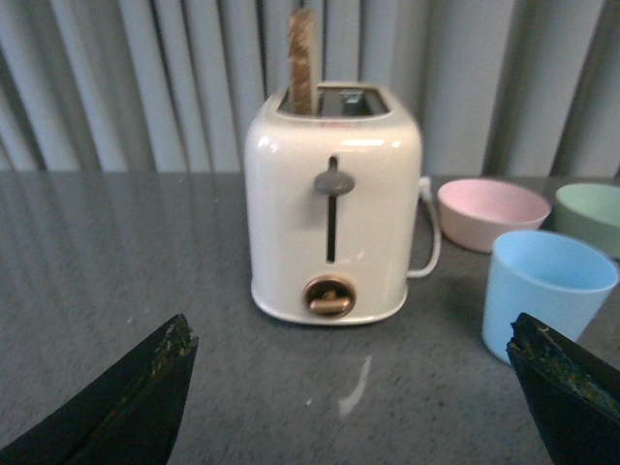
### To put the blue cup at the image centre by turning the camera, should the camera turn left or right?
right

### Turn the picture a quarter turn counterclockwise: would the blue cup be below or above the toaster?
above

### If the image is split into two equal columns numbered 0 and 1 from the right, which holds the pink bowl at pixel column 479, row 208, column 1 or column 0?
column 0

